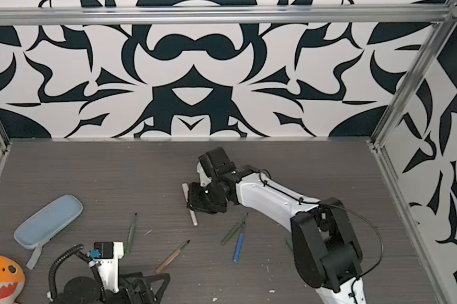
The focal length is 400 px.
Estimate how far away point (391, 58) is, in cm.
107.7
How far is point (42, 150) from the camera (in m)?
1.255
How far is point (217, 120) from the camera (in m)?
1.247
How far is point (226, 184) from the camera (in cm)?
82.9
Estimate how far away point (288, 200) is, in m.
0.695
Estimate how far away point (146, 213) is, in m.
1.057
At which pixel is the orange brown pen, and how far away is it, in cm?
(176, 253), 98.1 cm
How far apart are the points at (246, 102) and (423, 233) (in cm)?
61.2
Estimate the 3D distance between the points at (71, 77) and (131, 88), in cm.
17.0
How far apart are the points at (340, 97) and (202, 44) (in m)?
0.459
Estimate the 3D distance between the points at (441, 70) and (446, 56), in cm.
3.8
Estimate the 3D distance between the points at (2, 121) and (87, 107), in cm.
27.9
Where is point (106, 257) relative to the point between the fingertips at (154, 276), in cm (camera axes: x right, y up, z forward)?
-8.1, 5.4, -8.6
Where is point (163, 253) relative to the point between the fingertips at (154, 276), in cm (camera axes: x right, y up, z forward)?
1.2, 1.2, 19.2
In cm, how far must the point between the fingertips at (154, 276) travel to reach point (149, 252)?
19.7
